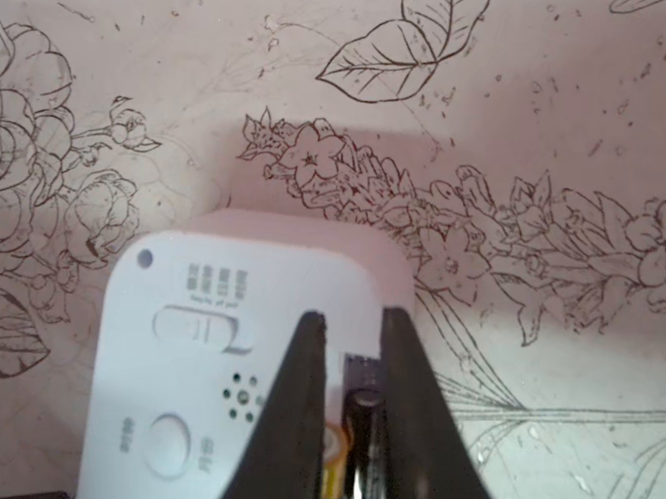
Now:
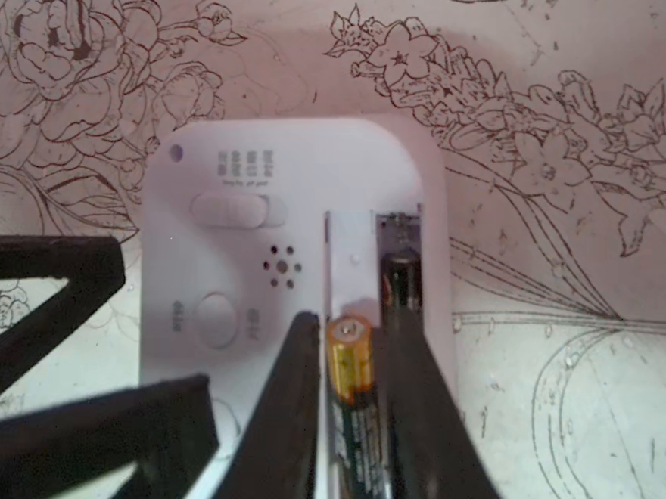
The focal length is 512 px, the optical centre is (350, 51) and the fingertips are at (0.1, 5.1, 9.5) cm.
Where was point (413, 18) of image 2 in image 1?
[321, 119]
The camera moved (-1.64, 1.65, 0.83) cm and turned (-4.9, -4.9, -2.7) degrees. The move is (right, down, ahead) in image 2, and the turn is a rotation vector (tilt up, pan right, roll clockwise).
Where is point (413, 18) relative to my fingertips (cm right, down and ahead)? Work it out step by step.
In image 1: (321, 119)
Lens distortion: small, but non-square pixels can throw off triangulation
Depth ≈ 16.8 cm
Right of the camera = (x - centre x) · depth / focal length = (413 - 350) · 16.8 / 512 = 2.1 cm
Down from the camera = (y - centre y) · depth / focal length = (18 - 51) · 16.8 / 512 = -1.1 cm
Offset = (right, down, depth) - fingertips = (2.1, -1.1, 16.8) - (0.1, 5.1, 9.5) = (2.0, -6.2, 7.3) cm
Between the fingers? no
